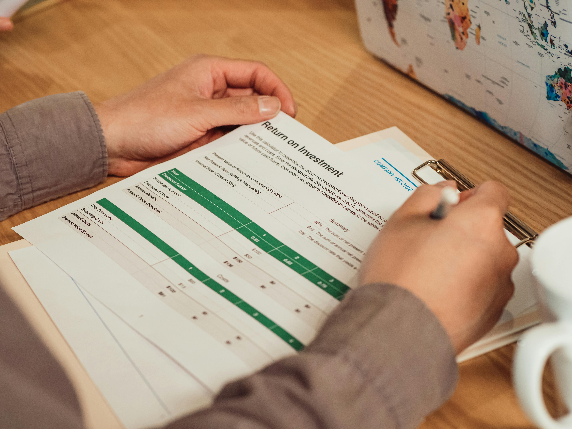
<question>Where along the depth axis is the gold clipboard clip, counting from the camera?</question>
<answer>21.3 inches</answer>
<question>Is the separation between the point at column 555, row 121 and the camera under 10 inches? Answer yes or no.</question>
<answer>no</answer>
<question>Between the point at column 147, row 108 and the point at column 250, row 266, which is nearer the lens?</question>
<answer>the point at column 250, row 266</answer>
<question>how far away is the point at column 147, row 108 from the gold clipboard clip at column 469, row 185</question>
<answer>10.3 inches</answer>
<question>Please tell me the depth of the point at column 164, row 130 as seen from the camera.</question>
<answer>23.8 inches</answer>
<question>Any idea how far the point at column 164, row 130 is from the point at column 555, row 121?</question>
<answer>11.7 inches</answer>
